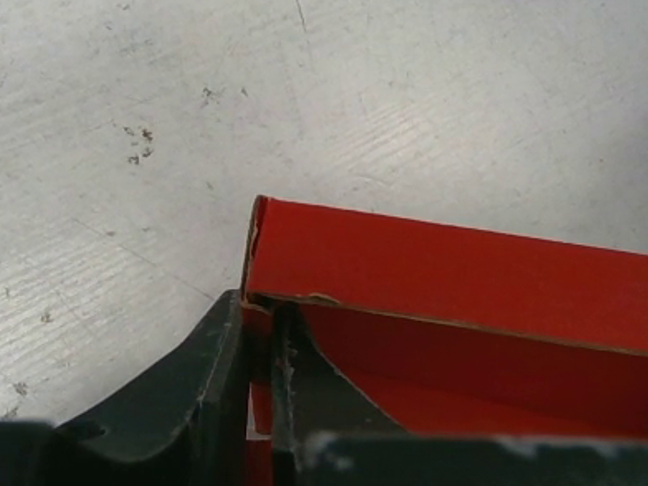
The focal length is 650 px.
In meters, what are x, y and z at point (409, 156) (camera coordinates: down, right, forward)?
(-0.029, 0.028, 0.217)

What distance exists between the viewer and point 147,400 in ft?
0.277

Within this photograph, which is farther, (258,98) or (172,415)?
(258,98)

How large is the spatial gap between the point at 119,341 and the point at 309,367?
93mm

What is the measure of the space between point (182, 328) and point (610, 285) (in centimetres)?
11.1

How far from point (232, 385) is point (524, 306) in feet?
0.182

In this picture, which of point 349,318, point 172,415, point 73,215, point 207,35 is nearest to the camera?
point 172,415

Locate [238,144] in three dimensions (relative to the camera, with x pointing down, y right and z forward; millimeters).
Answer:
(-30, -26, 198)

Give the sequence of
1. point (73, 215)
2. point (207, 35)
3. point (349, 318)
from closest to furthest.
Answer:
1. point (349, 318)
2. point (73, 215)
3. point (207, 35)

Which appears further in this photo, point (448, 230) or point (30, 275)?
point (30, 275)

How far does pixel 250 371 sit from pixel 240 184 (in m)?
0.094

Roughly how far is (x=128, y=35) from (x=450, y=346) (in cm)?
13.0

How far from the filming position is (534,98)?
240 mm

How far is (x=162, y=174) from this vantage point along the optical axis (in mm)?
188

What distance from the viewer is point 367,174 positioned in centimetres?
21.1

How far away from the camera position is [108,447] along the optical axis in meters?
0.066

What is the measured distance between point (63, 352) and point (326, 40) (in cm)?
12.8

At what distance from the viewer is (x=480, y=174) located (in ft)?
0.739

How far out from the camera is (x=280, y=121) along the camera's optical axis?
204 millimetres

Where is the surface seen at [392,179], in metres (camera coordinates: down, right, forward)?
(-0.021, 0.022, 0.214)

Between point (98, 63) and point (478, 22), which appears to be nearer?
point (98, 63)

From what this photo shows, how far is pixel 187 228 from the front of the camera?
0.187m

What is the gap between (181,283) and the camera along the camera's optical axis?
184mm
